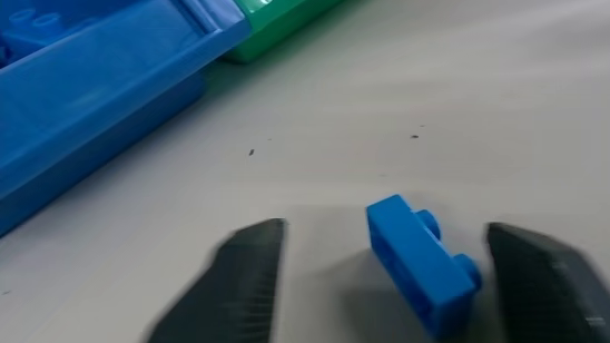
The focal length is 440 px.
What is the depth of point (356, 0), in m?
0.23
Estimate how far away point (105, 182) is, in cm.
15.8
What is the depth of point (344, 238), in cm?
12.1
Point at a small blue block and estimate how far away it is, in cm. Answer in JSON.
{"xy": [423, 267], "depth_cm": 9.4}
